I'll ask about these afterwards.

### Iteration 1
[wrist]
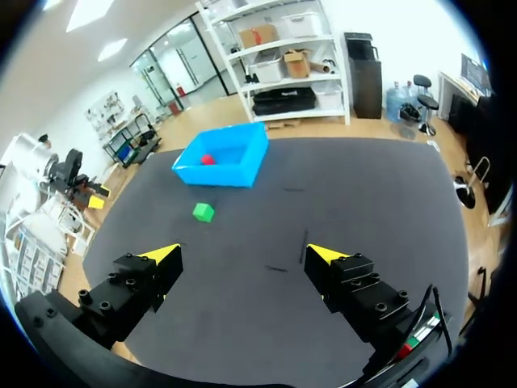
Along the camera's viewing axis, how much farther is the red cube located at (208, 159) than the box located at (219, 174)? 9 cm
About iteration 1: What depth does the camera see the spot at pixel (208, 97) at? 356 cm
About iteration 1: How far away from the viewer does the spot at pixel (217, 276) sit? 28 cm

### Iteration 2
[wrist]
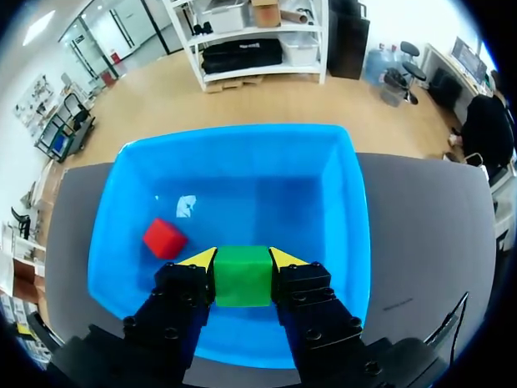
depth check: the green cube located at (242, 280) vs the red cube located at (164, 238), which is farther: the red cube
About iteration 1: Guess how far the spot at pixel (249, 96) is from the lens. 181 cm
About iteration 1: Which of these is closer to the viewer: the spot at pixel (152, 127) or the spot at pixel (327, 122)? the spot at pixel (327, 122)
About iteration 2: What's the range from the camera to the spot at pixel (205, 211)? 18 cm
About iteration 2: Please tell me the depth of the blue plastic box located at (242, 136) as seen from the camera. 13 cm
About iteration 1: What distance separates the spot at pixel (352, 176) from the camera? 31 cm
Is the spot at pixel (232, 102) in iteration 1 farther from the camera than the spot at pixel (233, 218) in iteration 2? yes
